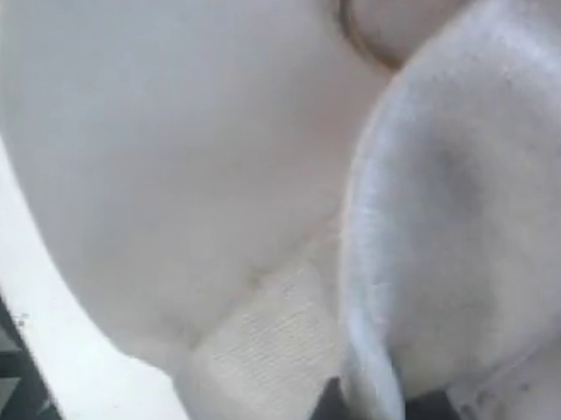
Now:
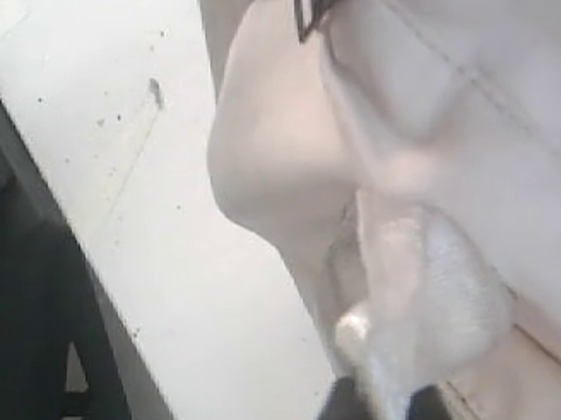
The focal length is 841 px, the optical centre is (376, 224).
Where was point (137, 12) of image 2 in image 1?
out of view
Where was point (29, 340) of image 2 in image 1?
out of view
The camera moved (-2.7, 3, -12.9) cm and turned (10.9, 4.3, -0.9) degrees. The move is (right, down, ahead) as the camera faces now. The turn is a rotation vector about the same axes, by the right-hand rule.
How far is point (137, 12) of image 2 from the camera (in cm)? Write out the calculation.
In image 1: out of view, so can't triangulate
Depth by eye ≈ 43.2 cm
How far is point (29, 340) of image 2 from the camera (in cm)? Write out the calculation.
In image 1: out of view, so can't triangulate
Depth by eye ≈ 41.4 cm
